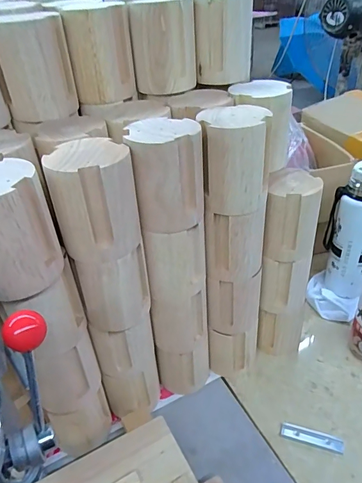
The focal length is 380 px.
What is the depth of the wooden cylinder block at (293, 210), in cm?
49.1
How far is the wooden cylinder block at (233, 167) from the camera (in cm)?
40.8
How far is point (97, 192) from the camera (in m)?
0.332
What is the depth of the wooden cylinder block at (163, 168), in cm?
39.4
